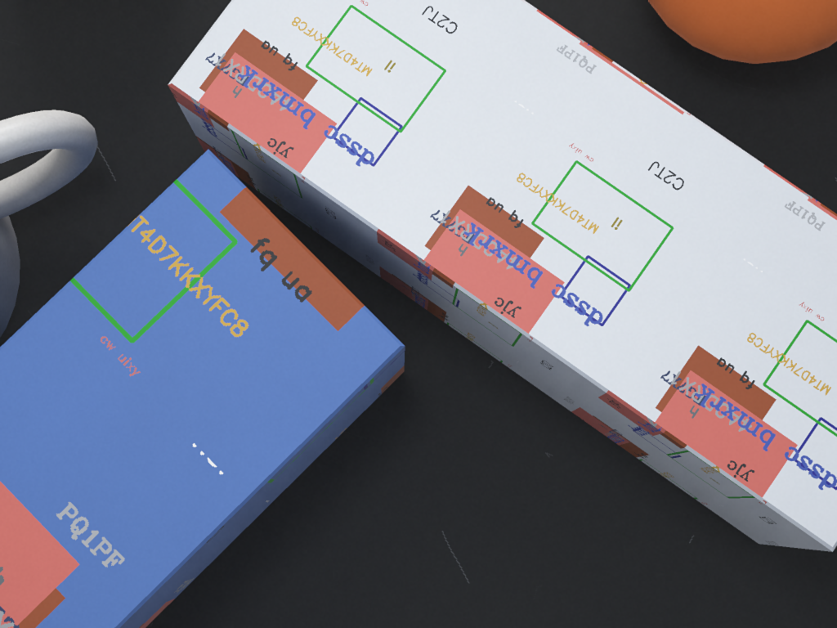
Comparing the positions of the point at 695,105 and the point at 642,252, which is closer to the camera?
the point at 642,252

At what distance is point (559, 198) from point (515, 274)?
22 millimetres

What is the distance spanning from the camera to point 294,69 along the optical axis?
0.365 metres

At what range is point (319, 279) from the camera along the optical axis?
36.2cm

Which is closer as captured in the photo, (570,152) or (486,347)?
(570,152)

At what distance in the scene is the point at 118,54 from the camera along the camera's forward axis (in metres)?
0.442

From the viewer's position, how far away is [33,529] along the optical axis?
35.3cm

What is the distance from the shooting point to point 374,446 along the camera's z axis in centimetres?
42.8

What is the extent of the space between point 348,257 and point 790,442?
0.473ft

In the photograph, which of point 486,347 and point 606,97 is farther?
point 486,347

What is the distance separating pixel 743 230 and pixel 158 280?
0.472ft

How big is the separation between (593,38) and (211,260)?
15.0 centimetres

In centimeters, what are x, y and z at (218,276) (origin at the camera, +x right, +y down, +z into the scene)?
(-4.9, -0.9, 36.1)

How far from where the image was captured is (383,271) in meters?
0.417

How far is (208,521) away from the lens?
35.4cm

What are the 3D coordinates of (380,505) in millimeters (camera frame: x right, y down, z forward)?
(-11, 55, 426)

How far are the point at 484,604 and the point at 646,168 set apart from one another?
138 mm

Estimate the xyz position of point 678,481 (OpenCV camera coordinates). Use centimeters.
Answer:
(7.3, 4.7, 41.6)

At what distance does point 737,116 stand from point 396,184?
132 millimetres

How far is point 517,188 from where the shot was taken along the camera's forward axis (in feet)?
1.188

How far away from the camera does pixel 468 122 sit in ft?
1.194
